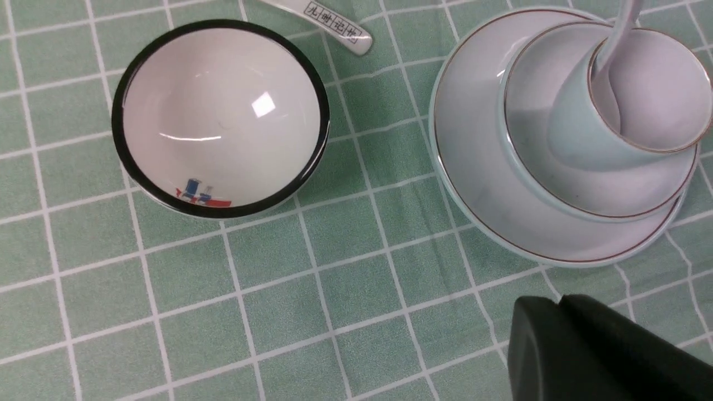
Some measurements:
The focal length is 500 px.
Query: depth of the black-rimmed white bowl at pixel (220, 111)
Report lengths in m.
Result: 0.299 metres.
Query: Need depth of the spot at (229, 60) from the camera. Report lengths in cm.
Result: 29.3 centimetres.
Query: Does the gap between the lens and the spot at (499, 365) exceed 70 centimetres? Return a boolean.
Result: False
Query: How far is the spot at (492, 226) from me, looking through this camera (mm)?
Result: 313 millimetres.
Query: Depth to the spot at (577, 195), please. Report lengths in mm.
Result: 331 millimetres.
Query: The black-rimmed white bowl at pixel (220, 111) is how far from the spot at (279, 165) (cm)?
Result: 5.2 centimetres.
